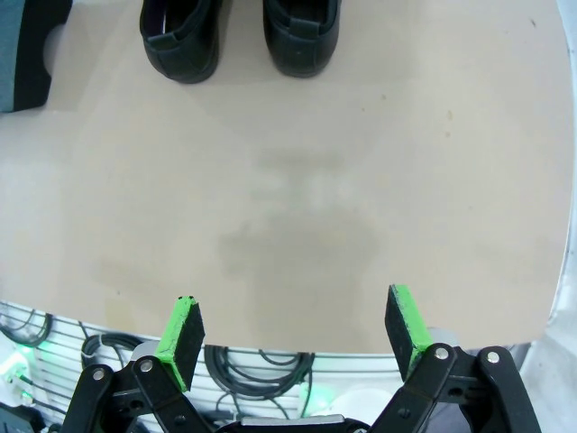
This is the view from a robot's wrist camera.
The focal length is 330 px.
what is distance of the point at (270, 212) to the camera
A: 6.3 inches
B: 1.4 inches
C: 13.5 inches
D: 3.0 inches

C

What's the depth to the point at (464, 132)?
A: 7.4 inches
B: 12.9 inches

B

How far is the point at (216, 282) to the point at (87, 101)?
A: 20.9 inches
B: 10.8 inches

B

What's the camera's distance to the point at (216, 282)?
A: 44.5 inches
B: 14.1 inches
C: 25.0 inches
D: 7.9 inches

B

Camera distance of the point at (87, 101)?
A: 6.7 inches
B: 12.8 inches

B

